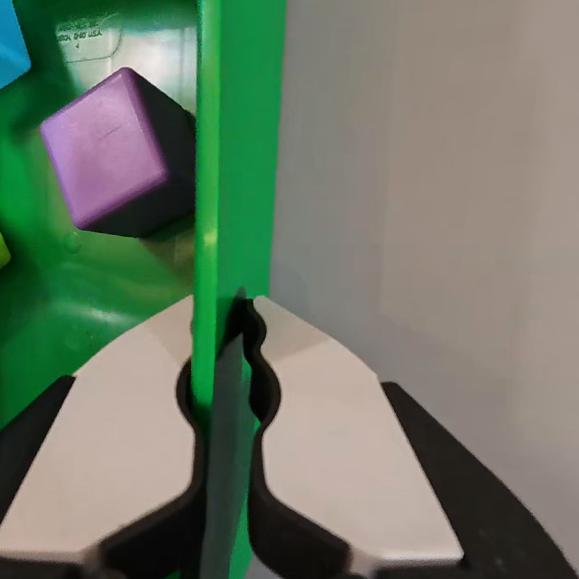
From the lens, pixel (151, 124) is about 15.2 centimeters away.
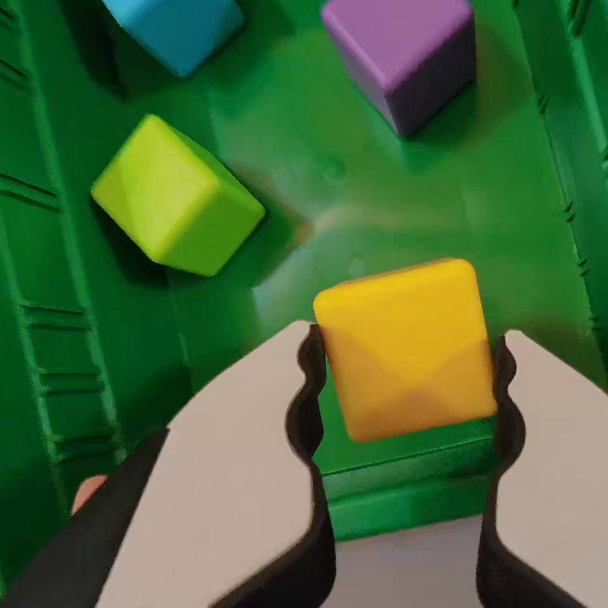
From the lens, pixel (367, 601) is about 21.6 centimeters away.
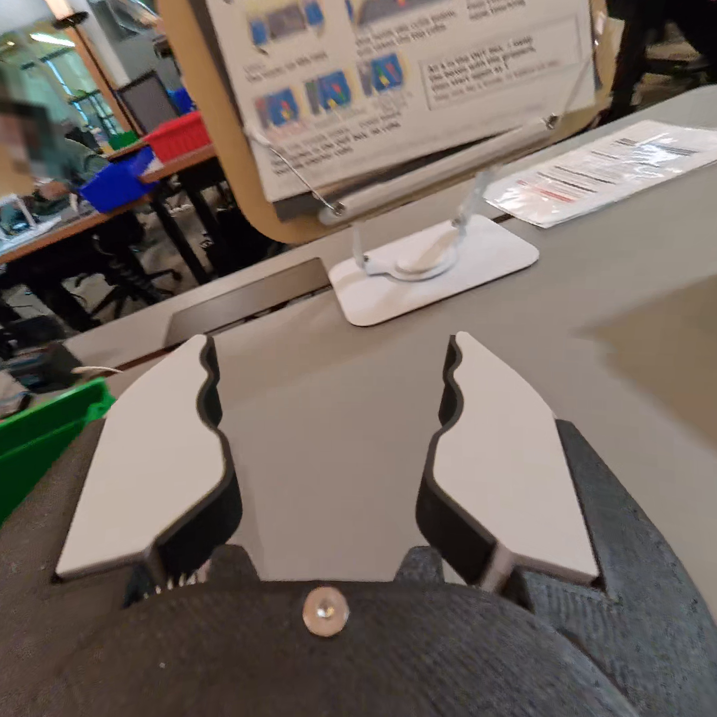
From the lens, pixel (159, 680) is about 4.2 centimeters away.
